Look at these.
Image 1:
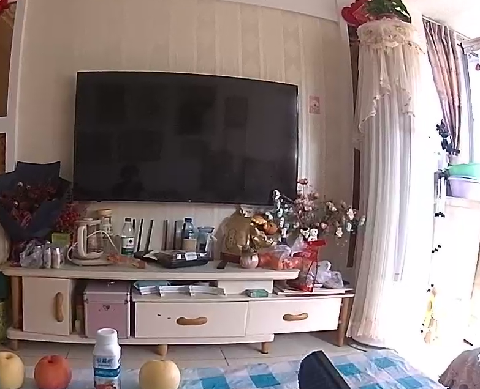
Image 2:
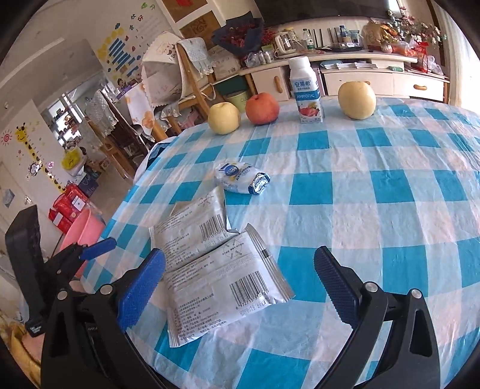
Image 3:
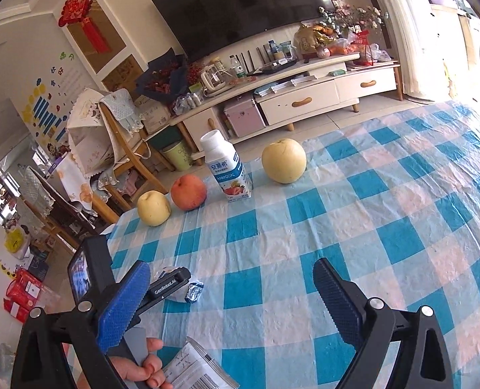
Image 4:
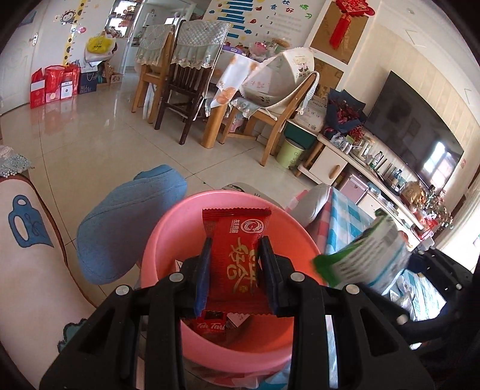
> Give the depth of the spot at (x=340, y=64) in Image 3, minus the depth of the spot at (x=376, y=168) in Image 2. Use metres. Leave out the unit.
0.88
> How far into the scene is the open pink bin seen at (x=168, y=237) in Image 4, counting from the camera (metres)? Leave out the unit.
0.20
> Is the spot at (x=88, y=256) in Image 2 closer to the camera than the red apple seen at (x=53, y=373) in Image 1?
yes
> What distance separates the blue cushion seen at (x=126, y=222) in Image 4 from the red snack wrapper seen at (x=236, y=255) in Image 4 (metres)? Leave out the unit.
0.19
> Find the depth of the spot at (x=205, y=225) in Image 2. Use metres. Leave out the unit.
0.23
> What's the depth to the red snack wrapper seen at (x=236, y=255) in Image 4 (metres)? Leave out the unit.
0.10
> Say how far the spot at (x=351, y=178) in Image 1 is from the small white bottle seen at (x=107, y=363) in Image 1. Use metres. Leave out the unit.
2.00
